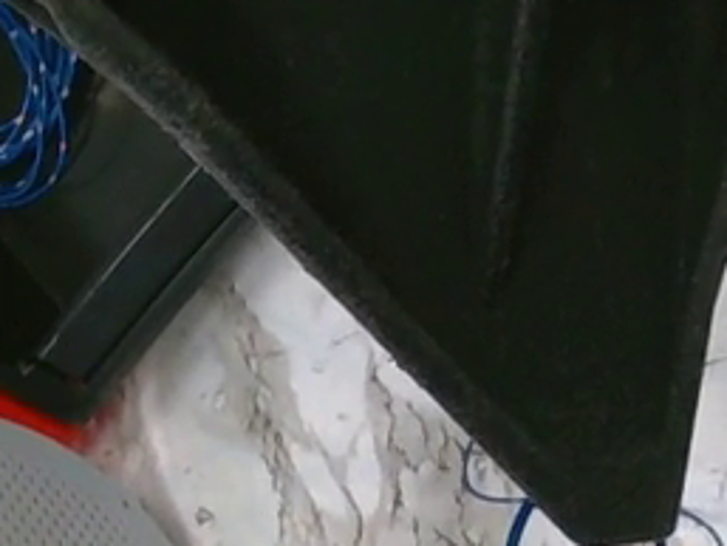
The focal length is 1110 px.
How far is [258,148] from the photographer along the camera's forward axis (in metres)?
0.09

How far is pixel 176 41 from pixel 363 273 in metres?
0.02

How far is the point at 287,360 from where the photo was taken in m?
0.39

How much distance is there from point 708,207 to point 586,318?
0.02 m

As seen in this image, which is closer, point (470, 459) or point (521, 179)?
point (521, 179)

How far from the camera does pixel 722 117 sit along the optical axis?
10.2 cm

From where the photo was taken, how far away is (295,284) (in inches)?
15.19

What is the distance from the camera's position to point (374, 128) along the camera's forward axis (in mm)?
98

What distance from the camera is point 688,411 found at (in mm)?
114

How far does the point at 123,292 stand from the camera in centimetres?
36.8

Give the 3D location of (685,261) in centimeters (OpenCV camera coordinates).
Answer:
(3.2, -0.1, 10.8)

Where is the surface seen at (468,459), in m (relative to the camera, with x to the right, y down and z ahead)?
(0.034, 0.060, 0.353)

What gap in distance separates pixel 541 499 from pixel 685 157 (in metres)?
0.04

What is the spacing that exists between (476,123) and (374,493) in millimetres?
279

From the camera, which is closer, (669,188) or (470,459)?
(669,188)

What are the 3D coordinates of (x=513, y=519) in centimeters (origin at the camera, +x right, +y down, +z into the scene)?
(4.7, 7.8, 34.5)

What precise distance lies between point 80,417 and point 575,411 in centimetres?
29.5

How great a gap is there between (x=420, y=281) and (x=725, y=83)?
0.03 m

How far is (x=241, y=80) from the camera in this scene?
0.303ft

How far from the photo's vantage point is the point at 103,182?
420 millimetres
